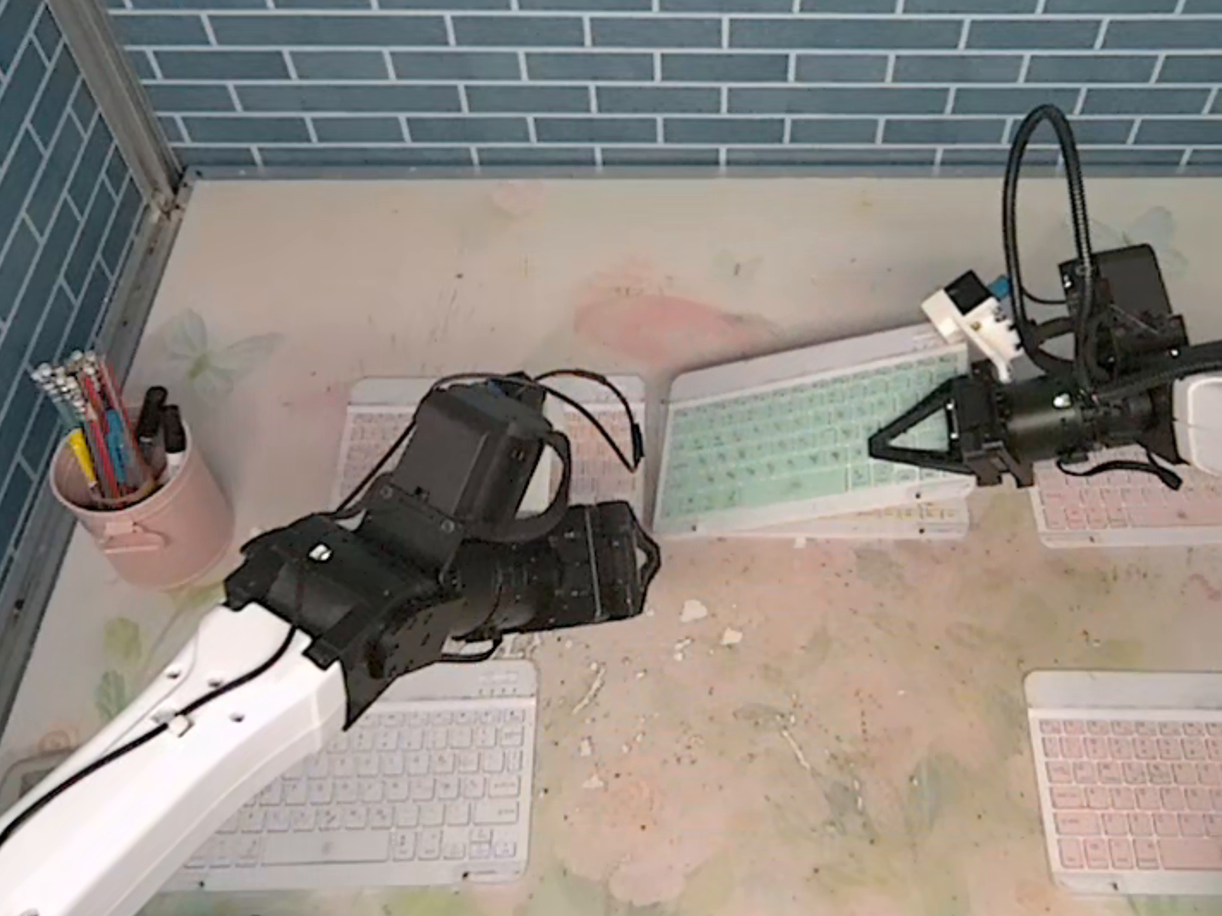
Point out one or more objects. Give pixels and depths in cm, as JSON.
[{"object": "coloured pens bundle", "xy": [119, 458], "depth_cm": 88.4}, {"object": "pink pen holder cup", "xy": [176, 535], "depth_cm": 90.8}]
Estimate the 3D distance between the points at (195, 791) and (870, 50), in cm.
86.4
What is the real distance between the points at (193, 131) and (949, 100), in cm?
73.7
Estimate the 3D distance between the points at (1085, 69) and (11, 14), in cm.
92.7
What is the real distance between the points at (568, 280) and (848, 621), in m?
0.402
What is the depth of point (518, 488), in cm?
63.4
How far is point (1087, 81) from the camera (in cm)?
119.8
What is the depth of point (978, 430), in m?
0.822
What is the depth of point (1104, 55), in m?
1.173
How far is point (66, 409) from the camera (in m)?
0.865
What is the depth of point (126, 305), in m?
1.197
